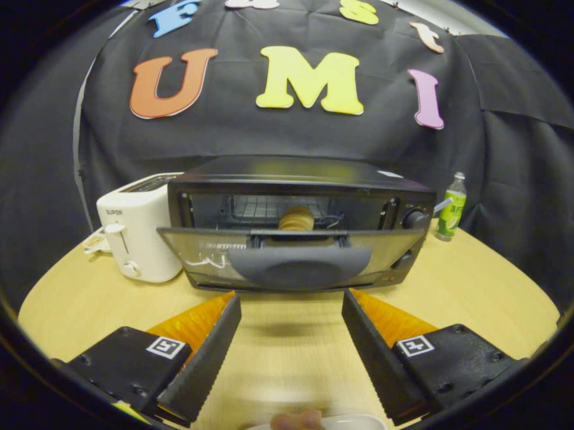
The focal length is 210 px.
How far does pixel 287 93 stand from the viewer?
0.56m

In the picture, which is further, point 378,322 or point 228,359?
point 228,359

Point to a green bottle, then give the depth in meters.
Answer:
(451,207), 0.412 meters

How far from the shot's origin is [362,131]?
609mm

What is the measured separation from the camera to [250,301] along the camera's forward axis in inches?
10.24

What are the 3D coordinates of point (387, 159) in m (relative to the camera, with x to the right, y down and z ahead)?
(0.339, -0.217, 0.646)

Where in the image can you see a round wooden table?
[469, 294]

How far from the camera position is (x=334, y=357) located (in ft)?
0.58

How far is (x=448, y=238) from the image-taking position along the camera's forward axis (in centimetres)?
41.9

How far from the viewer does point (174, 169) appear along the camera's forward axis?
582mm

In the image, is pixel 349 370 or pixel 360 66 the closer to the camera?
pixel 349 370

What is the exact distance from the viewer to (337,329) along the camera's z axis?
0.22 meters

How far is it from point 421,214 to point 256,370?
26.0 cm

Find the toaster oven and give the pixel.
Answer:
(297,220)

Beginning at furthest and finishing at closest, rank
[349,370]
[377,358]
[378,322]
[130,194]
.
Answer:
[130,194]
[349,370]
[378,322]
[377,358]

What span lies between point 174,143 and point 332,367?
0.70 meters

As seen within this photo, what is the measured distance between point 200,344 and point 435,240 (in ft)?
1.75

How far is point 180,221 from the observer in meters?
0.20

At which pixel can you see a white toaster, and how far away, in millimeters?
(136,235), 217 millimeters

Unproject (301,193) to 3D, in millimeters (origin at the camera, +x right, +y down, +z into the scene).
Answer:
(13, -22, 185)

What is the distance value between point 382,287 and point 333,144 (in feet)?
1.64
